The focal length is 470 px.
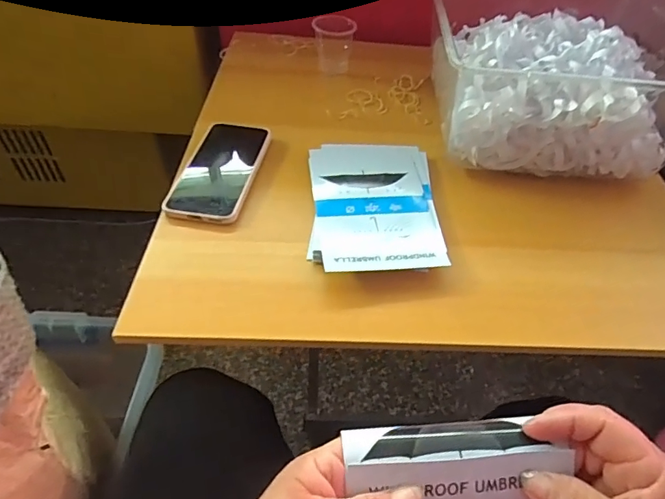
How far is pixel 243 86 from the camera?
68.5 cm

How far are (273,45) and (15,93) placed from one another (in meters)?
0.541

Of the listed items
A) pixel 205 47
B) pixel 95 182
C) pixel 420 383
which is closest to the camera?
pixel 205 47

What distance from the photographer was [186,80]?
1043 mm

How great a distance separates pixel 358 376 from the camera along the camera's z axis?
994 millimetres

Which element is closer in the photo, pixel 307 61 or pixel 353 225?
pixel 353 225

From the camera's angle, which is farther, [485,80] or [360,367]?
[360,367]

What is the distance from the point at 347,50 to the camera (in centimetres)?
72.3

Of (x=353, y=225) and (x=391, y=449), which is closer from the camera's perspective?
(x=391, y=449)

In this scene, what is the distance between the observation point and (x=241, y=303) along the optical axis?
1.361 feet

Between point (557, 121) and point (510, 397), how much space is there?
2.174ft

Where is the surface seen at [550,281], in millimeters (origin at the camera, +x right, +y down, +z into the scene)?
(233, 34, 488)

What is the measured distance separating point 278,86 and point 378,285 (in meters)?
0.385

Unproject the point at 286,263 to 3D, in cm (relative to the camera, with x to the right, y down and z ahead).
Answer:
(-4.2, 1.3, 44.8)

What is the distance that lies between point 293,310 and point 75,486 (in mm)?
240

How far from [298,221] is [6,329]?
0.266 m

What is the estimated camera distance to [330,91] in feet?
2.257

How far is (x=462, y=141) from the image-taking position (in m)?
0.526

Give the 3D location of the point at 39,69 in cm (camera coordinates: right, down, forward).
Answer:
(-55.4, -34.2, 94.5)

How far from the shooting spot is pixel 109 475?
56.6 centimetres

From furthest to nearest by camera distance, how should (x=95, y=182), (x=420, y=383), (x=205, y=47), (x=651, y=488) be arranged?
(x=95, y=182)
(x=420, y=383)
(x=205, y=47)
(x=651, y=488)

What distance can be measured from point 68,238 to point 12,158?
0.740 feet

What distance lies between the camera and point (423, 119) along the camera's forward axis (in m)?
0.639
